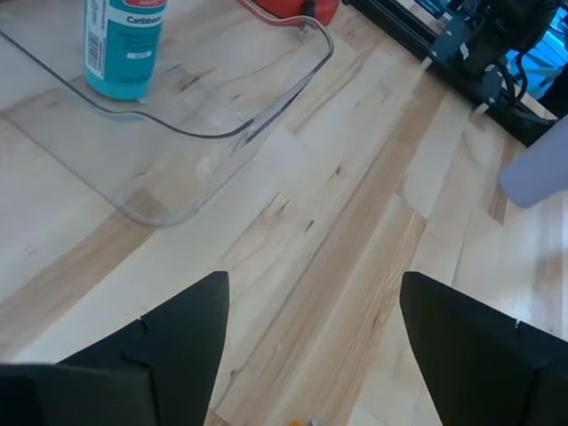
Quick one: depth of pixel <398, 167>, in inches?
Around 16.2 inches
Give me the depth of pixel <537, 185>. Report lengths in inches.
Around 17.7 inches
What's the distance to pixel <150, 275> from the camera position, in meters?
Around 0.243 meters
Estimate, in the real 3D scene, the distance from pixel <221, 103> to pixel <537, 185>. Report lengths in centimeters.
Around 37.9 centimeters
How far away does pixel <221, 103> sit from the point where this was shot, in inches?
Around 13.9 inches
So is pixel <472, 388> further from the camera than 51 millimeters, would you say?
Yes
